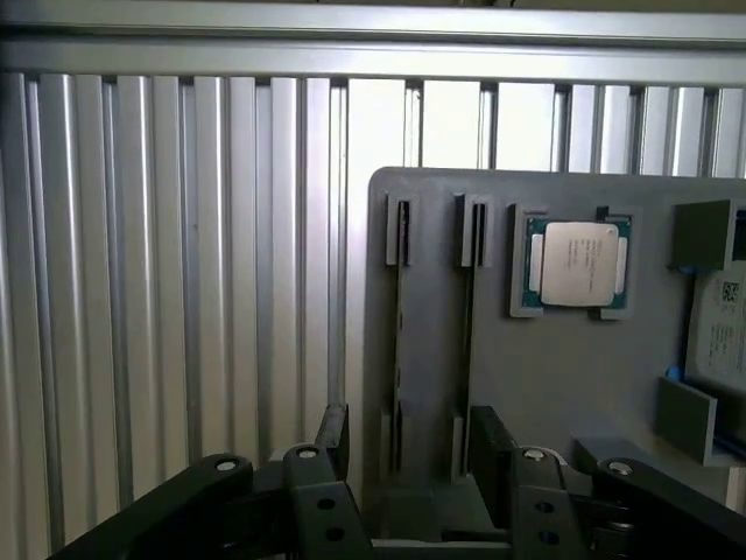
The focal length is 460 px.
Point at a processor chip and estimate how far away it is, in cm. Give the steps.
Pixel: (578, 263)
Endpoints: (579, 222), (579, 306)
Apparent span = 306 - 222 = 84 px
Physical span ≈ 4.2 cm
Depth = focal length · physical span / apparent span = 460 · 4.2 / 84 = 23.0 cm
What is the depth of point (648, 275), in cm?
24.4
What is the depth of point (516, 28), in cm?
23.7
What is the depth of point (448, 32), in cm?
23.6
